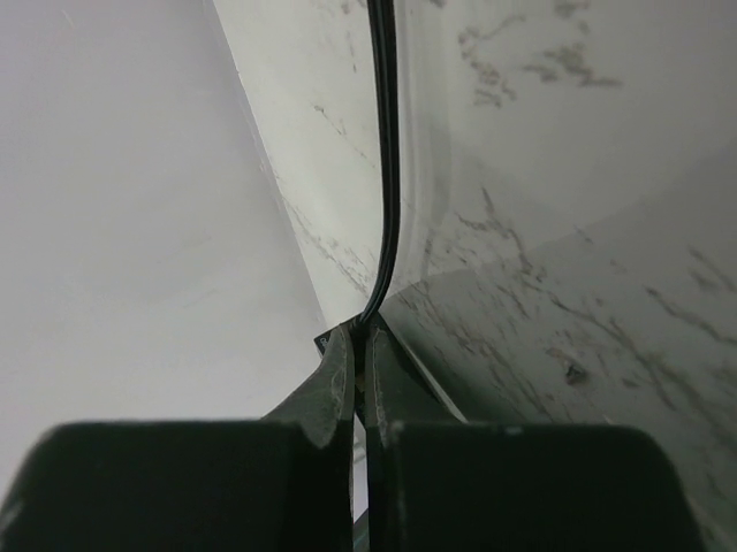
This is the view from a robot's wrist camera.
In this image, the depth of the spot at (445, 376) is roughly 0.13 metres.
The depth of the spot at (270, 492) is 0.03 metres.
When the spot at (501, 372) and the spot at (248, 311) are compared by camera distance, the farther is the spot at (248, 311).
